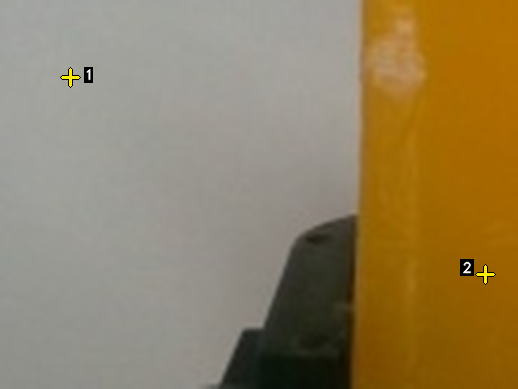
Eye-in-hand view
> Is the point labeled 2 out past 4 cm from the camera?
yes
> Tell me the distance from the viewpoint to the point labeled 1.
22.9 cm
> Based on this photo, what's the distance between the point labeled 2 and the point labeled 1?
17.2 cm
